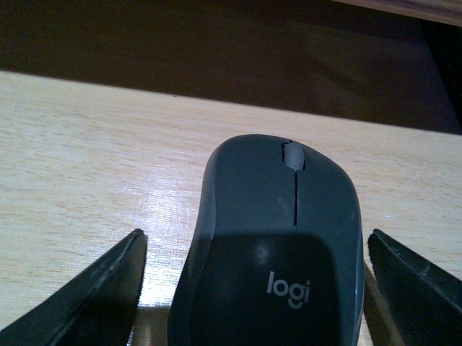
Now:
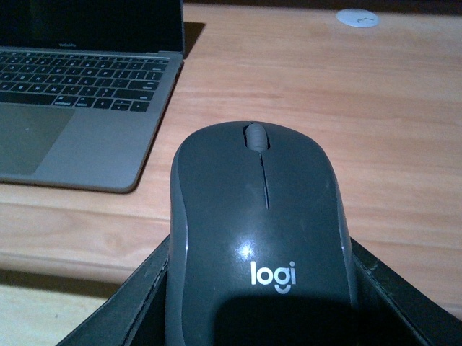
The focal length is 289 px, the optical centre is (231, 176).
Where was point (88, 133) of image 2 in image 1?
out of view
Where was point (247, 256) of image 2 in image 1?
moved
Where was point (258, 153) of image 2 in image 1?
moved
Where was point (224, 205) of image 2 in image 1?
moved
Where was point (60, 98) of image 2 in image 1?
out of view
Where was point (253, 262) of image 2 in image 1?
moved
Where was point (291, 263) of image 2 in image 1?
moved
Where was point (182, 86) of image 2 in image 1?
out of view
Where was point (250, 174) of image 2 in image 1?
moved
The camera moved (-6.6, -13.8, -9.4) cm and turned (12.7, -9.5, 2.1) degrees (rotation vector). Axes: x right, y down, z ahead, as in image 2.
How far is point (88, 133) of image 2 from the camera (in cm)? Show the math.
Same point in image 1: out of view, so can't triangulate
Depth by eye ≈ 25.7 cm
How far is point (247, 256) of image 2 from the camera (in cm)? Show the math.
Same point in image 1: it moved, so can't triangulate
Depth by eye ≈ 7.3 cm
